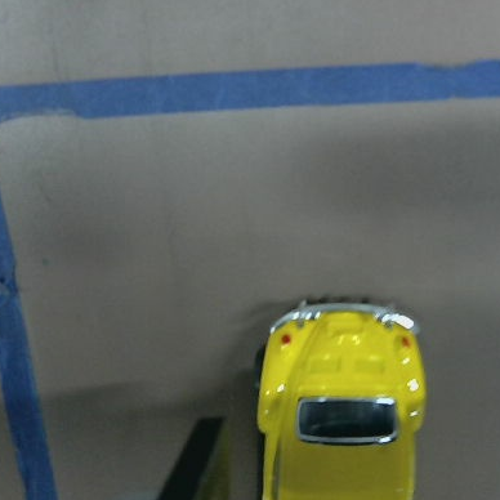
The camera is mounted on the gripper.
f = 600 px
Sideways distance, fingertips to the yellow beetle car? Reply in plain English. Something like 11 mm to the left.
